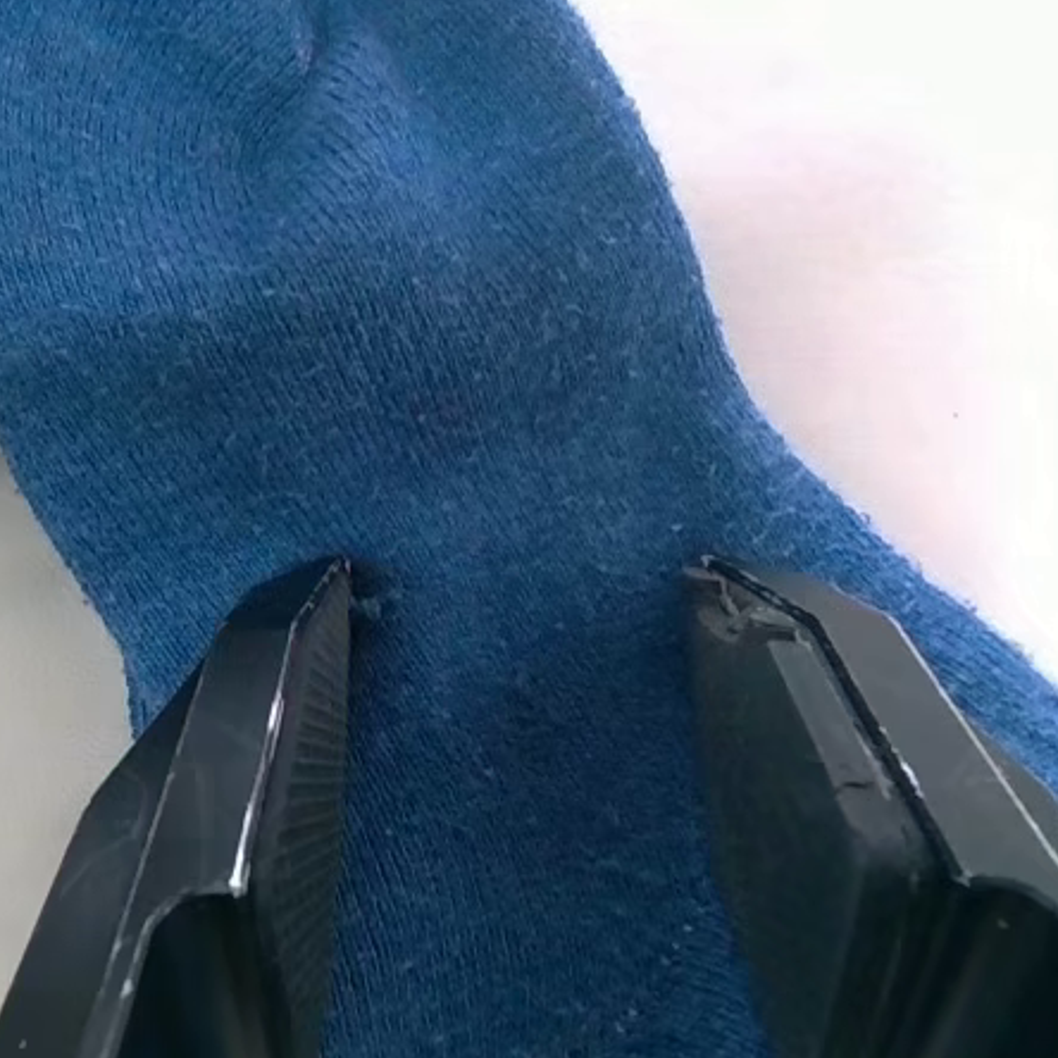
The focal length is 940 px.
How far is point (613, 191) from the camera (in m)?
0.096
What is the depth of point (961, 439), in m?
0.123
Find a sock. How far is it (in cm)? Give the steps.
Location: (291, 227)
Opposite edges: (115, 634), (688, 240)
Apparent span = √((688 − 115)² + (634 − 240)²) = 695 px
Actual span ≈ 7.1 cm
Distance = focal length × actual span / apparent span = 940 × 7.1 / 695 = 9.6 cm
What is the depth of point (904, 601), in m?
0.093
